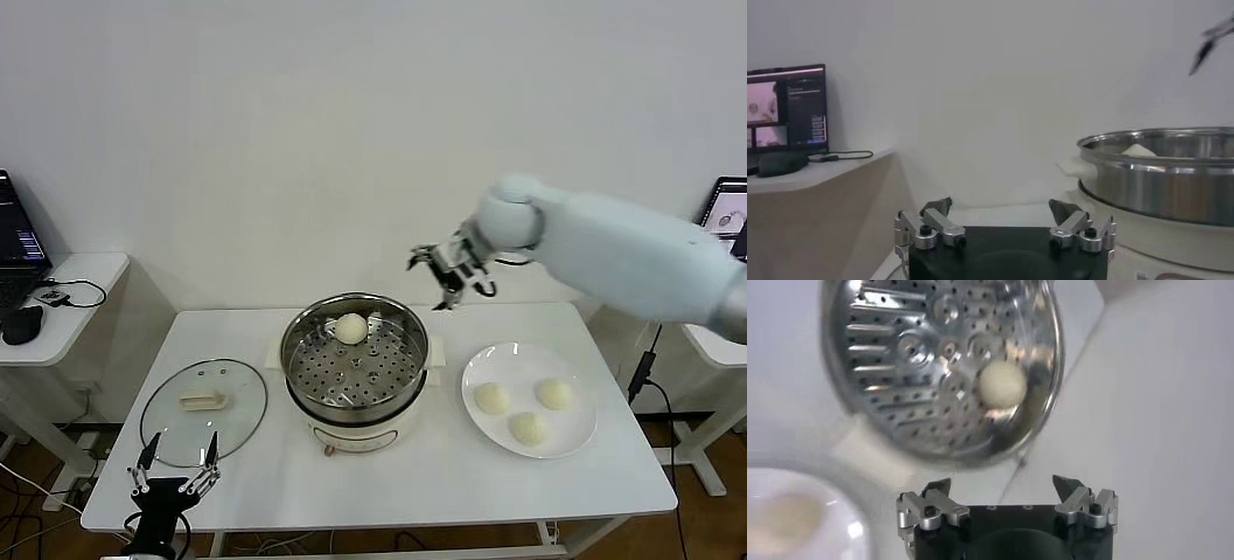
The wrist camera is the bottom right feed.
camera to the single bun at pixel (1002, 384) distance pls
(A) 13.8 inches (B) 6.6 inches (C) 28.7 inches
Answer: A
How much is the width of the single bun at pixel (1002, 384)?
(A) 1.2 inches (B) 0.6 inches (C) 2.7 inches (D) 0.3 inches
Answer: C
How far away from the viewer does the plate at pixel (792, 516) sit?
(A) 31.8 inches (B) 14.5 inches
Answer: B
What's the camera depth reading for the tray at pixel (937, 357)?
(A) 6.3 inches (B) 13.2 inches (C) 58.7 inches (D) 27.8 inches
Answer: B
